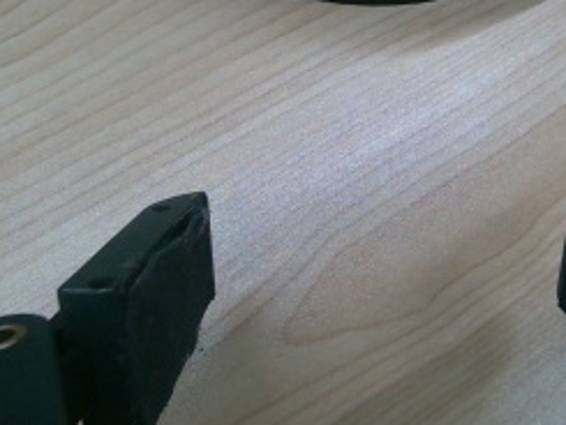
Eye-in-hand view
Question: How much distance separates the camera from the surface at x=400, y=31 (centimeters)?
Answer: ~15 cm

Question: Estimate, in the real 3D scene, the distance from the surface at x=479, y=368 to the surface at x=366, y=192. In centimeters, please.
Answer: ~5 cm

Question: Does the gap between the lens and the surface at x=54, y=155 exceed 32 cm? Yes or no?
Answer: No

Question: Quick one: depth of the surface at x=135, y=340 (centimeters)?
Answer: ~7 cm

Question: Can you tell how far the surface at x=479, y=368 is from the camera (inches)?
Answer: ~4 in

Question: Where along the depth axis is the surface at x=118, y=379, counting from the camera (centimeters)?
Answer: ~7 cm

